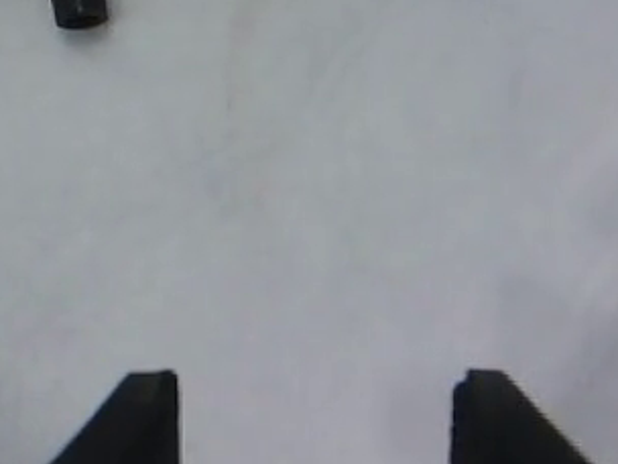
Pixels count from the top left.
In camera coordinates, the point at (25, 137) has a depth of three hundred thirty-five millimetres.
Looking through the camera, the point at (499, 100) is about three hundred fifty-four millimetres away.
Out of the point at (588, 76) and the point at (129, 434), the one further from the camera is the point at (588, 76).
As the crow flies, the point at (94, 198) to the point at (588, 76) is one hundred eighty millimetres.
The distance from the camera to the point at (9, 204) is three hundred thirty-three millimetres.
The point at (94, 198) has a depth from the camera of three hundred thirty-six millimetres.
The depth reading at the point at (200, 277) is three hundred thirty-seven millimetres.
